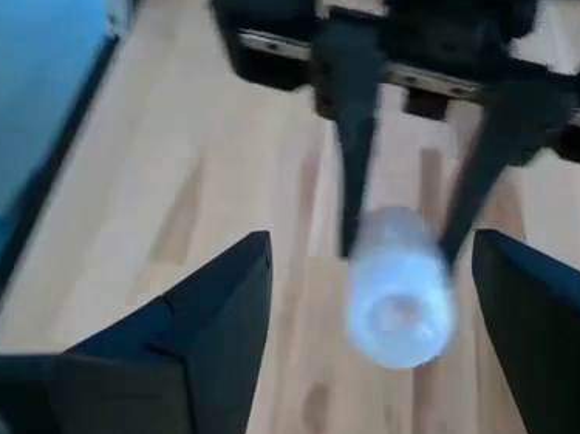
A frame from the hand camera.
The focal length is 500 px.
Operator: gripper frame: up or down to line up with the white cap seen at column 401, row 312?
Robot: Down
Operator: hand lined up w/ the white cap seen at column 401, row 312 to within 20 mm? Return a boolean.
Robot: False
